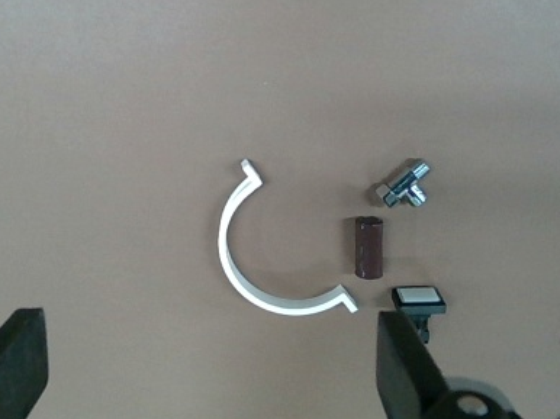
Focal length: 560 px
side offset from the jaws to the brown cylinder seen at x=369, y=226: right 13.6 cm
the brown cylinder seen at x=369, y=226 axial distance ahead of gripper: 41.2 cm
